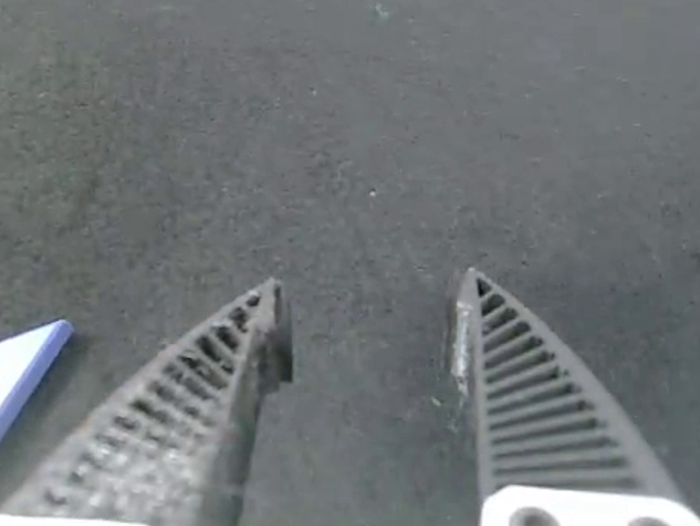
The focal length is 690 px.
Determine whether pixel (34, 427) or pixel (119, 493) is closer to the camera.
pixel (119, 493)
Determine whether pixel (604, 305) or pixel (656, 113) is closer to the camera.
pixel (604, 305)
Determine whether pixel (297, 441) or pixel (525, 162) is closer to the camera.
pixel (297, 441)
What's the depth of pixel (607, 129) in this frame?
approx. 241mm
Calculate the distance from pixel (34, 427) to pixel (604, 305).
approx. 167mm
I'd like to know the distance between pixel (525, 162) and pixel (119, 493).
approx. 184mm
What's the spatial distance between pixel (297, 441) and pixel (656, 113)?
approx. 166mm
